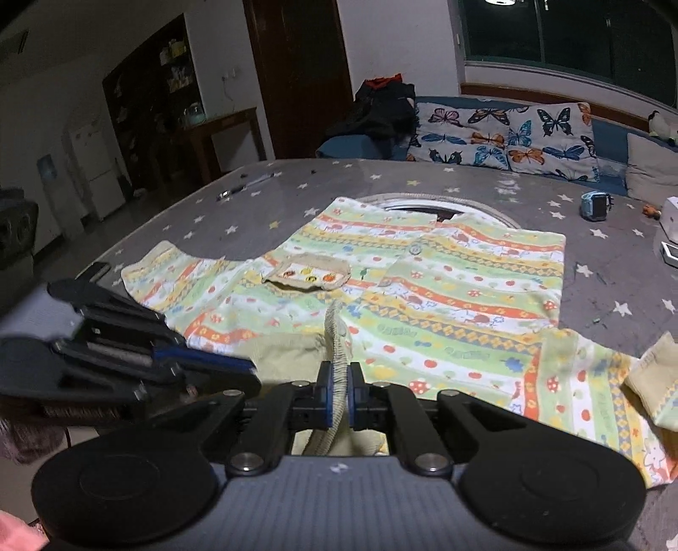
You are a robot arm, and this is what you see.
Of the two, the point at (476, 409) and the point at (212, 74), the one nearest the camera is the point at (476, 409).
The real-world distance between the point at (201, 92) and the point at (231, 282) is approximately 129.8 inches.
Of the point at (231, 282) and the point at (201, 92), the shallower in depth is the point at (231, 282).
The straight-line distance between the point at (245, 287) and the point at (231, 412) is 9.9 inches.
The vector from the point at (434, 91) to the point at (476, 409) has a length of 90.0 inches.
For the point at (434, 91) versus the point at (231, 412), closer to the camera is the point at (231, 412).
